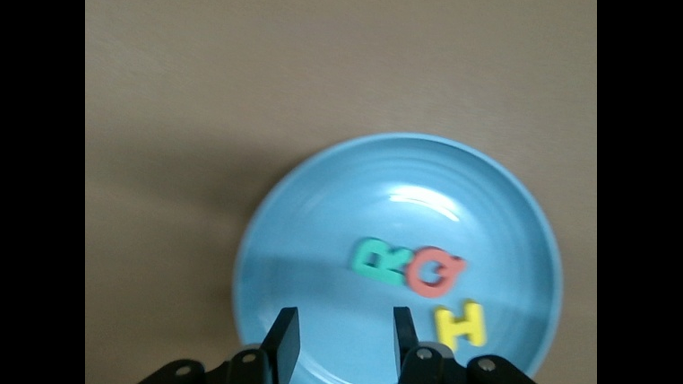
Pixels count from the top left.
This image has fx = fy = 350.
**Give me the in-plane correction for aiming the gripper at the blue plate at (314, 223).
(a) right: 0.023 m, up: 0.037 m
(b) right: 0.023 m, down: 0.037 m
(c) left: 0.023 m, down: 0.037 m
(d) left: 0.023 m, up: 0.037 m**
(d)

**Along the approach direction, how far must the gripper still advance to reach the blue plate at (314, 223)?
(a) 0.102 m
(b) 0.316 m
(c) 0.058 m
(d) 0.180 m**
(c)

